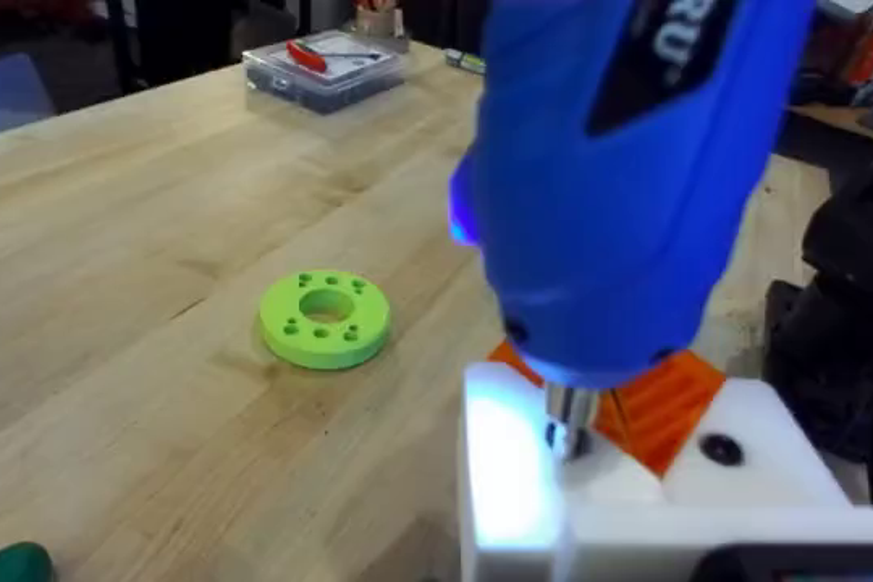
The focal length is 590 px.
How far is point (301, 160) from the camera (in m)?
0.610
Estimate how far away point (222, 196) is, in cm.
53.0
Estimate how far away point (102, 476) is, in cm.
30.1
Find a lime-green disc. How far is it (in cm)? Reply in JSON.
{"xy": [324, 312], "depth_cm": 41.5}
